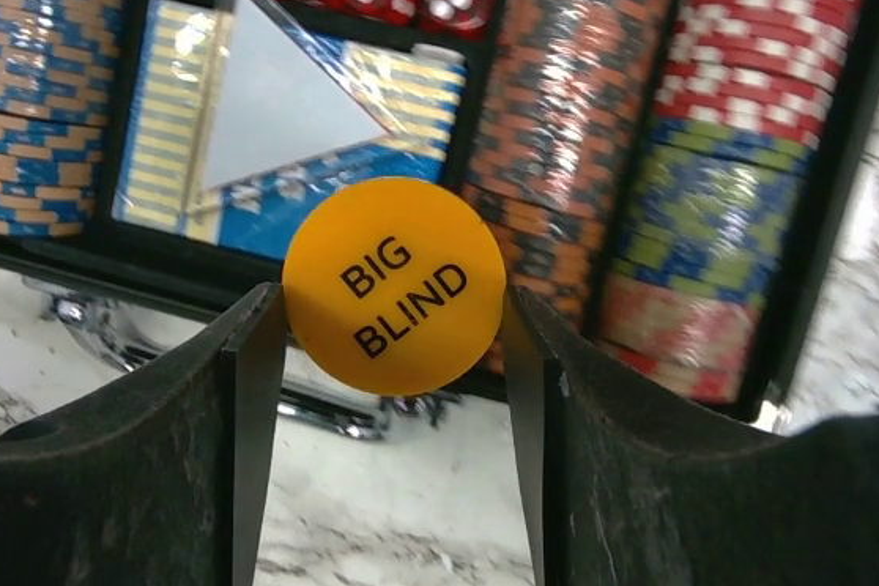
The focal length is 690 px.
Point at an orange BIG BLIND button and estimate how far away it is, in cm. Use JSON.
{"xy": [393, 260], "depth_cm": 14.9}
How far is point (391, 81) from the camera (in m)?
0.186
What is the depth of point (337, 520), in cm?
23.3
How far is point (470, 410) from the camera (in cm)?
22.3
